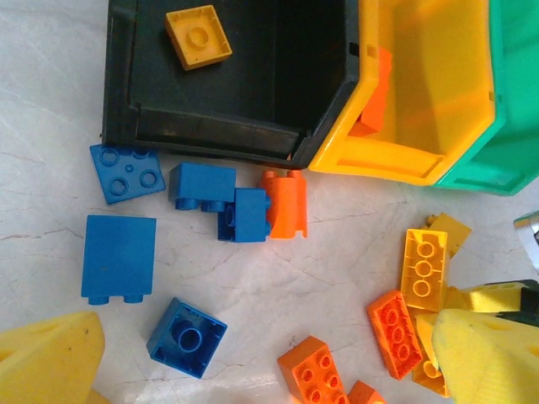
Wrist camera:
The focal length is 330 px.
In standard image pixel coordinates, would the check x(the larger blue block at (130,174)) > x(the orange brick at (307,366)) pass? no
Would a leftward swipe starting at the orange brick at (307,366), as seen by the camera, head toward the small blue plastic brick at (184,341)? yes
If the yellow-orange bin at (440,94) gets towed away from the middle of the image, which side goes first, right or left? right
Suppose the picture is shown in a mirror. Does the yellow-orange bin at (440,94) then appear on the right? no
